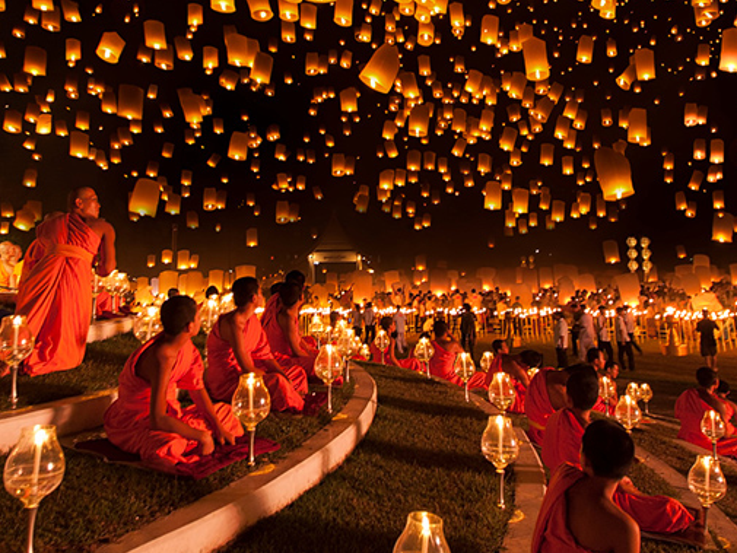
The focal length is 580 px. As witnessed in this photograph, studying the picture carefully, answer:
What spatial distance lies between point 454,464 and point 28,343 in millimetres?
3391

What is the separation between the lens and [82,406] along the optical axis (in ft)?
14.7

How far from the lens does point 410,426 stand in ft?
19.7

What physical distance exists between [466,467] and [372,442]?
0.91 metres

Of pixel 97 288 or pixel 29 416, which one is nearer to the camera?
pixel 29 416

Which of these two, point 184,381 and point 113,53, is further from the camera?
point 113,53

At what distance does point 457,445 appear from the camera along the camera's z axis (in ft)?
18.2

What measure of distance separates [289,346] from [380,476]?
2.66 m

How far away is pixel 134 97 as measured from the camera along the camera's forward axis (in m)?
11.2

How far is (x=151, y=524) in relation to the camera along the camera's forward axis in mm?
3086

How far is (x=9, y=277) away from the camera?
8978mm

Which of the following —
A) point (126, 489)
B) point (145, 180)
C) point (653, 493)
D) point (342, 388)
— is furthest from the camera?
point (145, 180)

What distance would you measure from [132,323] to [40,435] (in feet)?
22.9

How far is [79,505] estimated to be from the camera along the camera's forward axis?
3254 millimetres

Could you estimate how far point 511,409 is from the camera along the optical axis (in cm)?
882

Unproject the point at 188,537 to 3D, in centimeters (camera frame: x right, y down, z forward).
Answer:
(-90, 133, 303)

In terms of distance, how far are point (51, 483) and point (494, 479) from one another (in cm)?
322

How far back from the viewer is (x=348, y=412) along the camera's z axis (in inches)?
216

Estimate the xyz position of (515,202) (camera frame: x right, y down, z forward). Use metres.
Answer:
(4.35, -2.17, 16.49)

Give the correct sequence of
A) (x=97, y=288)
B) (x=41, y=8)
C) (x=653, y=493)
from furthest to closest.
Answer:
(x=41, y=8) > (x=97, y=288) > (x=653, y=493)

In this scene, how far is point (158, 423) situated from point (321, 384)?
10.9 feet

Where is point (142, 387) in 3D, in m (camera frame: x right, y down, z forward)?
(-1.52, 0.76, 4.09)

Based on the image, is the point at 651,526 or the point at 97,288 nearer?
the point at 651,526
